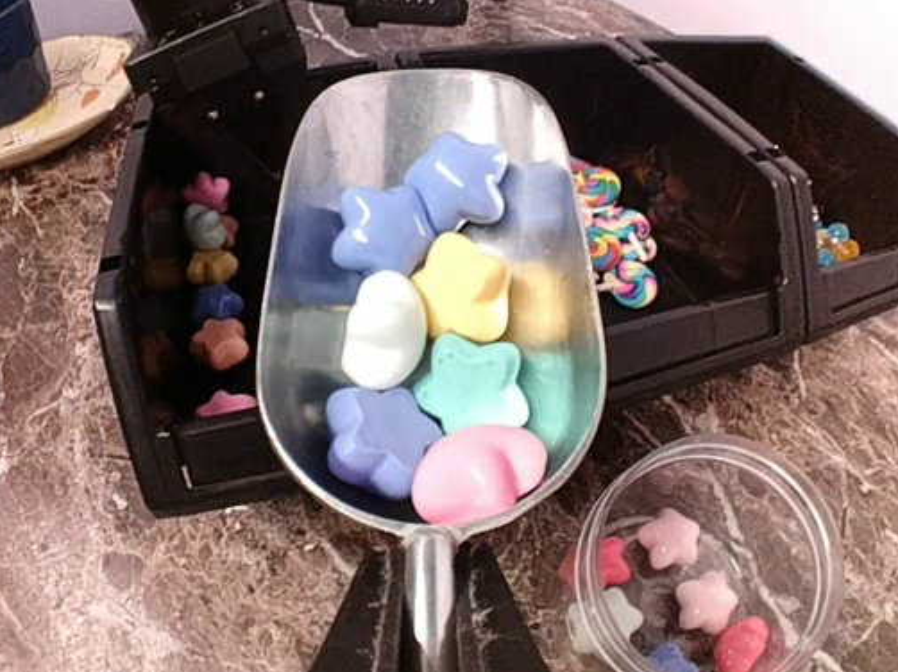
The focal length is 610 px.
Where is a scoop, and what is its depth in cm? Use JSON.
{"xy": [372, 122], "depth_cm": 13.6}
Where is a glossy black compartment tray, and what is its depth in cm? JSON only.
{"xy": [845, 161], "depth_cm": 28.1}
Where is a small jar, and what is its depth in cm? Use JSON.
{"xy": [770, 537], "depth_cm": 20.4}
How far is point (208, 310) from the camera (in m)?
0.239
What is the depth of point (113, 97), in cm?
39.1
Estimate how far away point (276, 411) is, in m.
0.095
